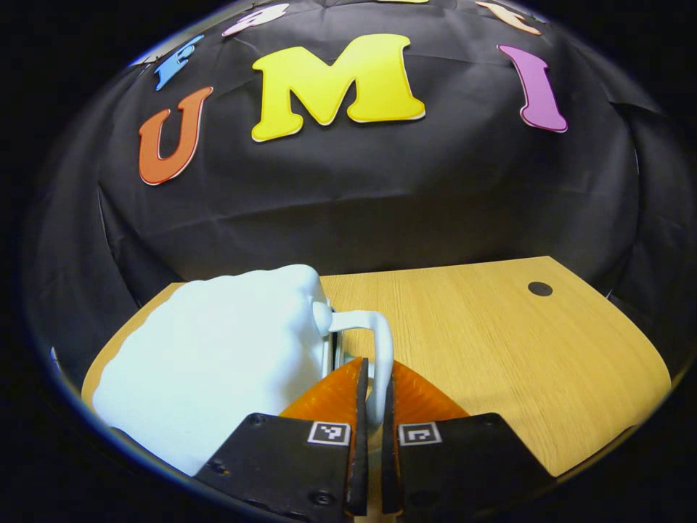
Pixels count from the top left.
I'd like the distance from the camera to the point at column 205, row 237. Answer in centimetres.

Estimated at 49.0 centimetres.

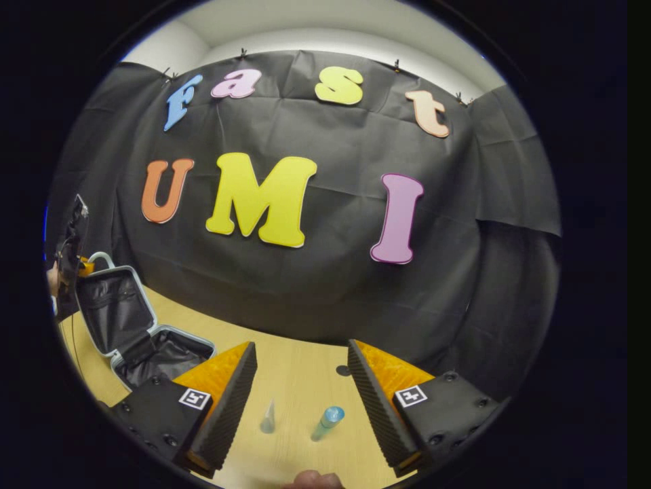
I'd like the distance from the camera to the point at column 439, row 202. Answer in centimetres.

Estimated at 68.8 centimetres.

